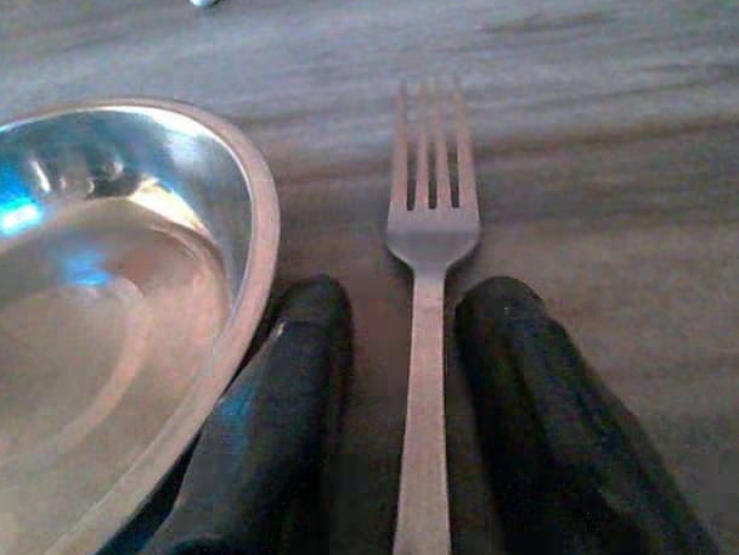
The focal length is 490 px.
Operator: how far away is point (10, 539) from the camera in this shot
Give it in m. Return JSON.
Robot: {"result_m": 0.091}
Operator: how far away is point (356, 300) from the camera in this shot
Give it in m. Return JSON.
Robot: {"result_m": 0.107}
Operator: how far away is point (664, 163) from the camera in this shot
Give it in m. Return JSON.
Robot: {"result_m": 0.117}
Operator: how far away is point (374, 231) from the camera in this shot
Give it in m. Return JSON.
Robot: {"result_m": 0.118}
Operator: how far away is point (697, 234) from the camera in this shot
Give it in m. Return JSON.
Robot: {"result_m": 0.103}
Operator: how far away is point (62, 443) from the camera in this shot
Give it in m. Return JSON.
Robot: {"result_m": 0.102}
